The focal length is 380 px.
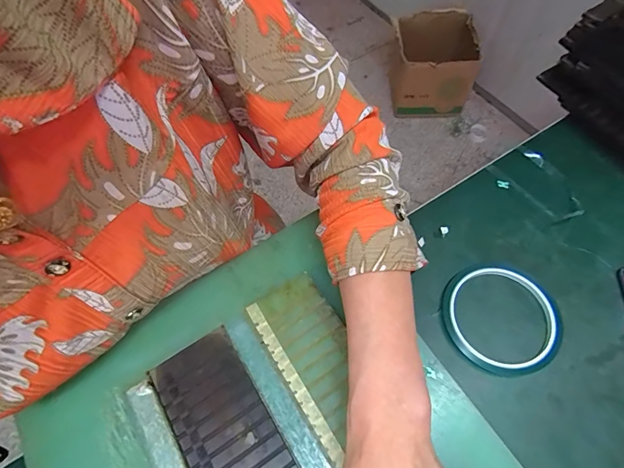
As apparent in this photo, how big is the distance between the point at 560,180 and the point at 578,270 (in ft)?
0.30

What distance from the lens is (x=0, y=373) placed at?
0.23 m

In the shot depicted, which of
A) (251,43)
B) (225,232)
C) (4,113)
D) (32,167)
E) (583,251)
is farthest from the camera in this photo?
(583,251)

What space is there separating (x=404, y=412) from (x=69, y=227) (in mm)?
219

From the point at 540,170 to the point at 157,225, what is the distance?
1.167ft

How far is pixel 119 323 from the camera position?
277 mm

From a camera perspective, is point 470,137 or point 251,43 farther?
point 470,137

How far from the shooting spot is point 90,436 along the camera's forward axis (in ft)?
0.94

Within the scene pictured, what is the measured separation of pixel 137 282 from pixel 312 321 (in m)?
0.14

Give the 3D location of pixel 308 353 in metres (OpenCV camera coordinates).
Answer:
(-0.003, 0.095, 0.302)

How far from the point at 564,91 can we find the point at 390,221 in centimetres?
27.1

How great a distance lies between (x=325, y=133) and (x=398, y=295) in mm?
124

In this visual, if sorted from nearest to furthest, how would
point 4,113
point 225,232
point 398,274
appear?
point 4,113, point 398,274, point 225,232

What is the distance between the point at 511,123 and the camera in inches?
51.45

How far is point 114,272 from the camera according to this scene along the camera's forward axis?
0.25 metres

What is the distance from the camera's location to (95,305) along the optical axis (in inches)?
9.90

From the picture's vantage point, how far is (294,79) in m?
0.24

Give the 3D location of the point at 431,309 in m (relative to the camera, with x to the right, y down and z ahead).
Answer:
(0.102, 0.065, 0.323)

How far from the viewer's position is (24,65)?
14.8 centimetres

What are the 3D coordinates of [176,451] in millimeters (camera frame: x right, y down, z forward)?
(-100, 160, 280)

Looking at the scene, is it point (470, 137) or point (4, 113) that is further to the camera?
point (470, 137)

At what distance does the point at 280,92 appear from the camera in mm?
246

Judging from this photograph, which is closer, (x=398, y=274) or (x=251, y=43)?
(x=251, y=43)
